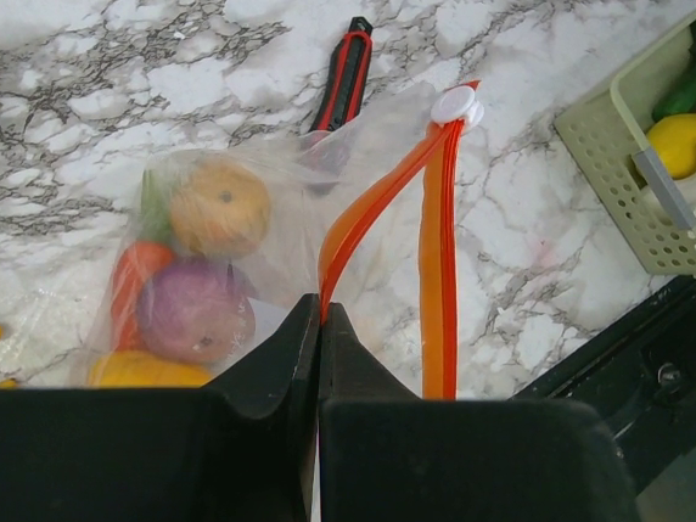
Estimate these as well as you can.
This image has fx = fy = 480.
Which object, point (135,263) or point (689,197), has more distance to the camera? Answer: point (689,197)
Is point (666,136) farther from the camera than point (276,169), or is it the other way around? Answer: point (666,136)
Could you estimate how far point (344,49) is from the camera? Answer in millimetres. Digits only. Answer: 395
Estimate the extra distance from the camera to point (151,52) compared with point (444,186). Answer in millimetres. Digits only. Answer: 210
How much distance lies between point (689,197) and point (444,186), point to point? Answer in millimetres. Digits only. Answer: 408
